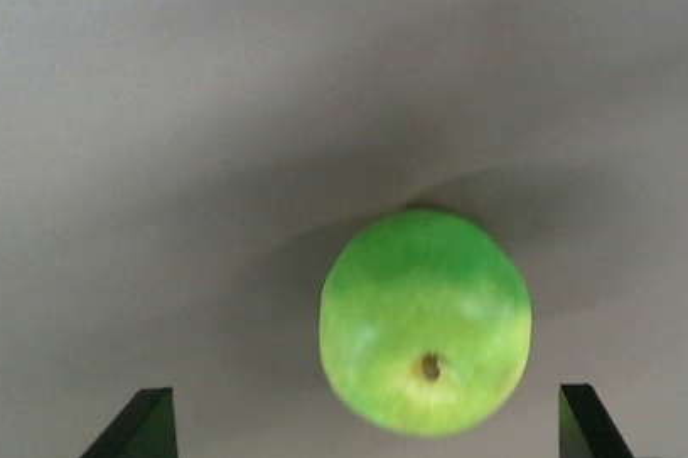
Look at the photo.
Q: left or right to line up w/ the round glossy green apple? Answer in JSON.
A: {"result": "right"}
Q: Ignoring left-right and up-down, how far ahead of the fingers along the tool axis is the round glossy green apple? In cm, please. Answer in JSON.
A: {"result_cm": 6.0}
